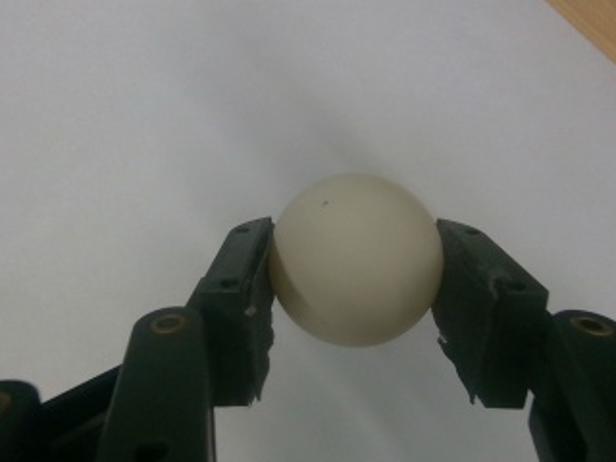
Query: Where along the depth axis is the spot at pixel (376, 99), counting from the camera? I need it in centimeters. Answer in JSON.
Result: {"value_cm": 22.9}
